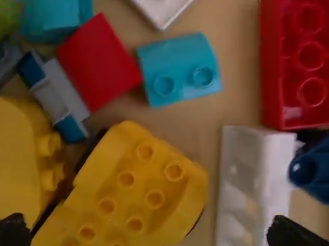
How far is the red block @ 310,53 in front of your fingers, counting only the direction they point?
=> 52 mm
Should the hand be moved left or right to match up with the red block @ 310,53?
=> right
